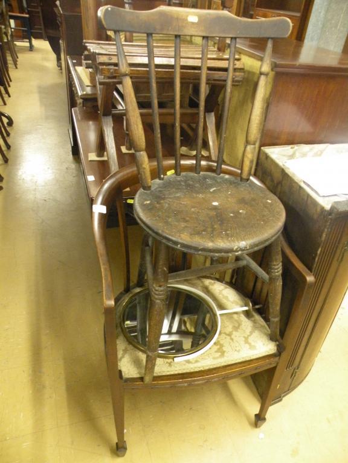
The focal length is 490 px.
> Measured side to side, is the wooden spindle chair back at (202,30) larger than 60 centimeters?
no
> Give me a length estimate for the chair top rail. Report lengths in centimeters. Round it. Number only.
44
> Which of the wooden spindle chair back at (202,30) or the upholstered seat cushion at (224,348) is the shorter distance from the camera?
wooden spindle chair back
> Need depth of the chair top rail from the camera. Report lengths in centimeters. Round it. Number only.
112
